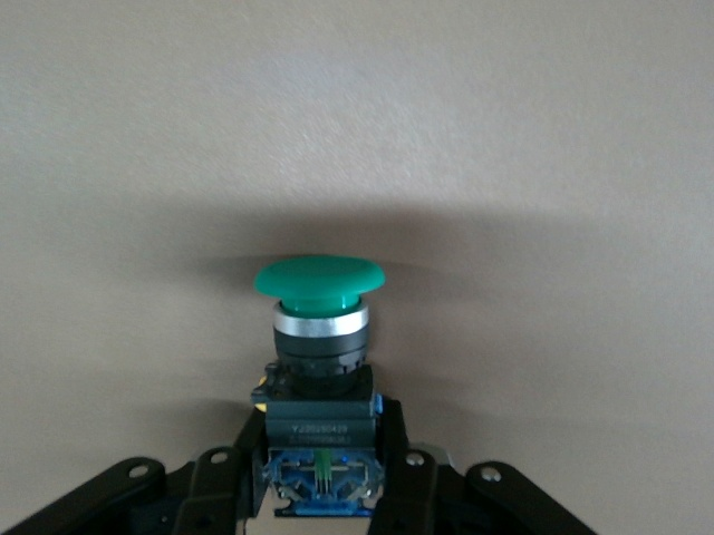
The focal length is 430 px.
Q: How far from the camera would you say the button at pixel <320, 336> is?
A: 12.6cm
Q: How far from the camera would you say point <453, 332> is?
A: 15.5cm
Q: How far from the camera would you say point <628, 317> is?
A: 15.2cm
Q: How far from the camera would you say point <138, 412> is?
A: 16.3cm
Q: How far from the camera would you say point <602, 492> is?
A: 16.3cm
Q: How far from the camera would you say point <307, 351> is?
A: 12.8cm
